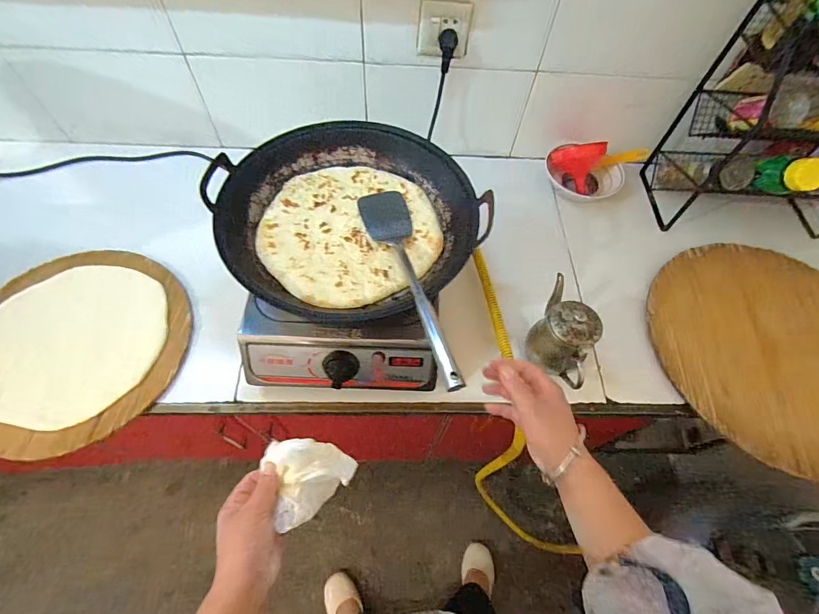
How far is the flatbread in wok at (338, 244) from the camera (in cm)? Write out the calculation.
Opposite edges: (254, 237), (443, 237)
Actual size: about 28.9 cm
Size in the image = 443 - 254 = 189 px
Focal length: about 400 px
Depth = focal length * actual size / size in the image = 400 * 28.9 / 189 = 61.2 cm
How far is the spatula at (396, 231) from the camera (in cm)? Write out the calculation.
Opposite edges: (374, 193), (454, 392)
Actual size: about 29.2 cm
Size in the image = sqrt((454 - 374)^2 + (392 - 193)^2) = 214 px
Depth = focal length * actual size / size in the image = 400 * 29.2 / 214 = 54.6 cm
